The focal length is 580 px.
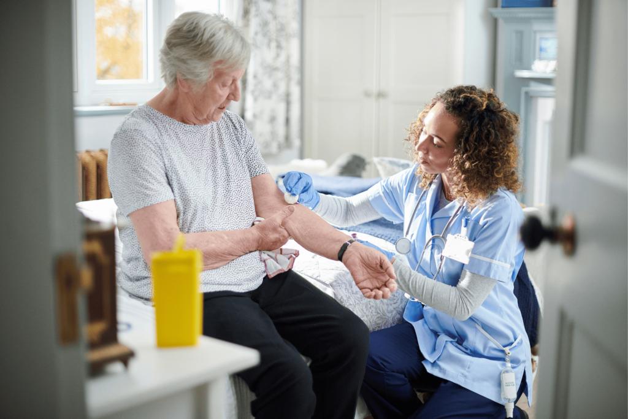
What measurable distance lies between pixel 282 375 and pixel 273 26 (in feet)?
10.7

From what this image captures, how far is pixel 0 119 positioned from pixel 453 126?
1207mm

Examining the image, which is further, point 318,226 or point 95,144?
point 95,144

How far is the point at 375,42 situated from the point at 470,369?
3.01 m

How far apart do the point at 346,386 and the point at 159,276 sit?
759 mm

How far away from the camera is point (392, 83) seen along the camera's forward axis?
4137mm

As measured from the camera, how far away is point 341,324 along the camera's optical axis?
1.47 metres

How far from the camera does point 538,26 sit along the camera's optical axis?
3641mm

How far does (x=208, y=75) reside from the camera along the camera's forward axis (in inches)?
56.9

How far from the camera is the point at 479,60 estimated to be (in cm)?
388

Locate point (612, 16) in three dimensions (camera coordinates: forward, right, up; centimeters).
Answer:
(82, 42, 27)

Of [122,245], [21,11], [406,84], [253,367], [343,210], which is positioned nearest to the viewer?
[21,11]

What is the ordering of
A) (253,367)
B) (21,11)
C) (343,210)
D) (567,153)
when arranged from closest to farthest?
1. (21,11)
2. (567,153)
3. (253,367)
4. (343,210)

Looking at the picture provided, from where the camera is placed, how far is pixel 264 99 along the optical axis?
409cm

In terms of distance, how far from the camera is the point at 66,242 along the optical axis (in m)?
0.64

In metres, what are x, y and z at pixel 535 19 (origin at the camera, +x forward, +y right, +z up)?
(3.61, 1.37, 1.17)

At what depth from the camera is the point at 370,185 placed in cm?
257

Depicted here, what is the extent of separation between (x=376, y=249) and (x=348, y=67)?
2.91 metres

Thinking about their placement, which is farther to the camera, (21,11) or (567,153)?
(567,153)

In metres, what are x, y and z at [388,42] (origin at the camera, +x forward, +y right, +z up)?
(4.10, 0.52, 1.18)

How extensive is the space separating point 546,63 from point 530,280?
203cm

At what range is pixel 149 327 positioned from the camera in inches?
37.3
